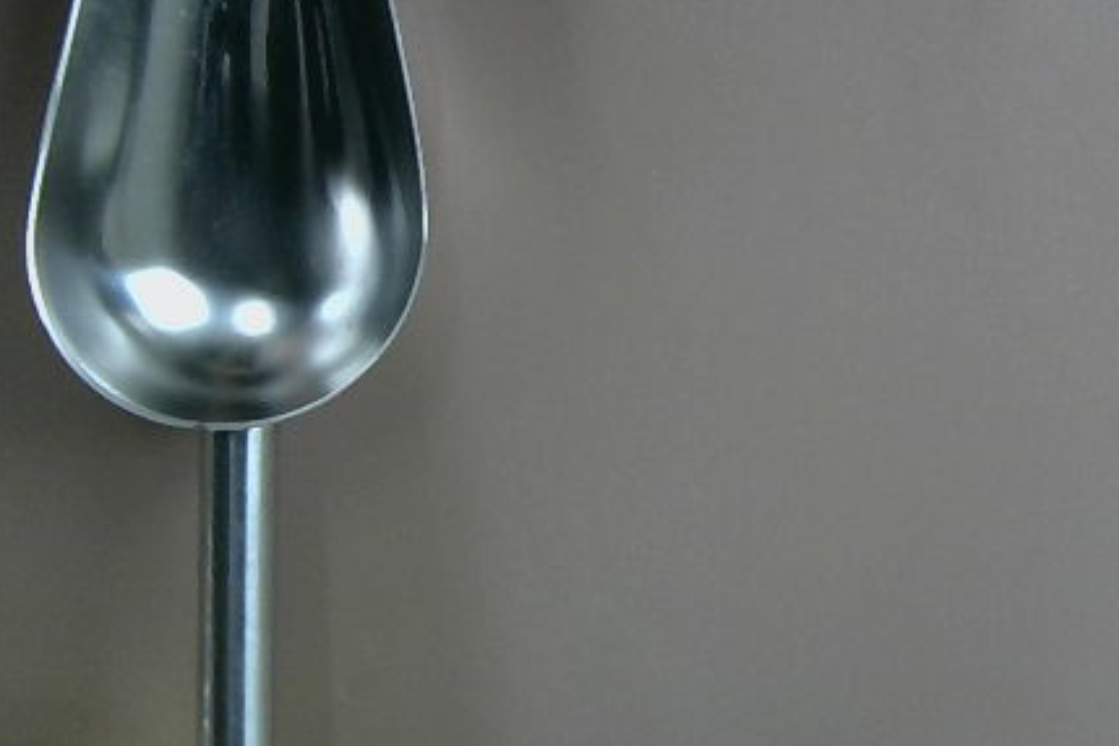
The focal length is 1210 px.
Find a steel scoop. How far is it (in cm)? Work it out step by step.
Location: (225, 149)
Edge pixels: (33, 289), (382, 353)
Size in pixels = √((382 − 33)² + (353 − 289)²) = 355 px
Physical size ≈ 8.6 cm
Depth = focal length × physical size / size in pixels = 1210 × 8.6 / 355 = 29.3 cm
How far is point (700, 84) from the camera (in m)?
0.351
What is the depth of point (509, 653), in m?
0.370
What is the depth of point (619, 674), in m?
0.375
